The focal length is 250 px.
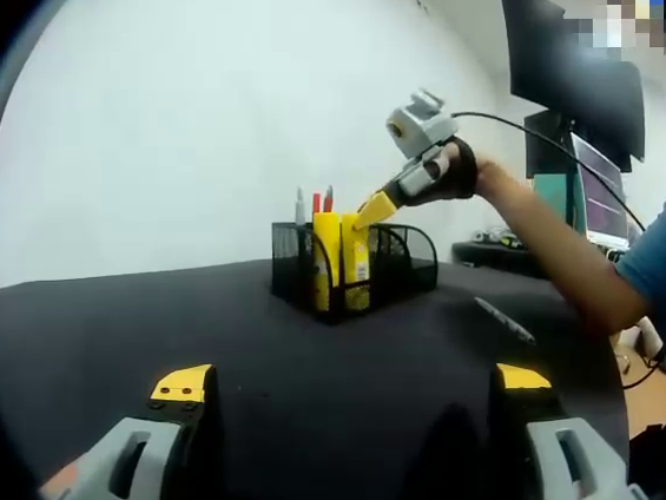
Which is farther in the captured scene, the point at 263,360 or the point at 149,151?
the point at 149,151

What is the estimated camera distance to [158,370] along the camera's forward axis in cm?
13.6

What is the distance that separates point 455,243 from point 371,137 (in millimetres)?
793

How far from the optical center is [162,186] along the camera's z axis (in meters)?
0.445

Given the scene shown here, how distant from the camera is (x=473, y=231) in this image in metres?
1.359

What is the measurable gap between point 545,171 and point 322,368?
115.4 cm

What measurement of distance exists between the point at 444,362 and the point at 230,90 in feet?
2.255

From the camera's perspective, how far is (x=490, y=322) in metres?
0.231

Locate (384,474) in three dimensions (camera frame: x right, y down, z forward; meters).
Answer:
(0.020, 0.097, 0.073)

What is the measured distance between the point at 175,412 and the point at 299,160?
2.185ft

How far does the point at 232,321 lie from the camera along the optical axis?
24.5 centimetres

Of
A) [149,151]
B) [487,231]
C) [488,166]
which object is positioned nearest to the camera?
[488,166]

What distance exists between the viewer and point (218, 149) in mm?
515

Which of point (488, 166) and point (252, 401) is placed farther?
point (488, 166)

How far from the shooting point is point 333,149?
2.336 ft

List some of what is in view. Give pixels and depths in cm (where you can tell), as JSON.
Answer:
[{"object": "yellow glue stick", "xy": [325, 254], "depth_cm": 26.3}, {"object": "dark desk", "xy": [111, 318]}, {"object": "black mesh holder", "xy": [297, 276]}, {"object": "grey-tipped pen", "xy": [299, 208], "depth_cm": 28.8}]

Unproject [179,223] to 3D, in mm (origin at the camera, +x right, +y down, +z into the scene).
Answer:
(-346, -63, 484)

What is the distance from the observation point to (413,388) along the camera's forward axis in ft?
0.451
